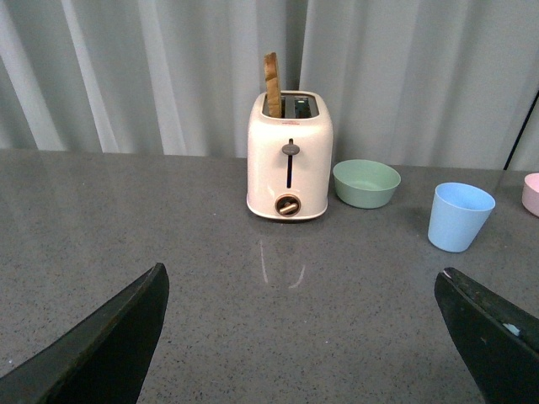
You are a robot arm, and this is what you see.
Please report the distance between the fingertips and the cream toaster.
Something like 37.8 cm.
